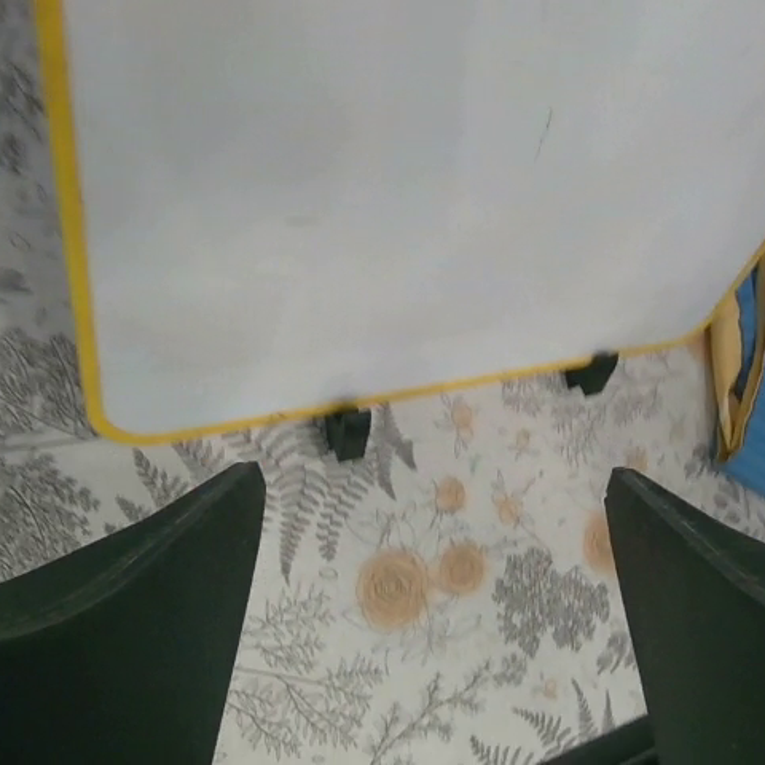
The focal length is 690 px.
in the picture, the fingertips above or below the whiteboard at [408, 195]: below
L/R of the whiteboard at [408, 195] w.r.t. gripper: left
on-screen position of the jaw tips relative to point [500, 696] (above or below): above
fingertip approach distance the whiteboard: 124 mm
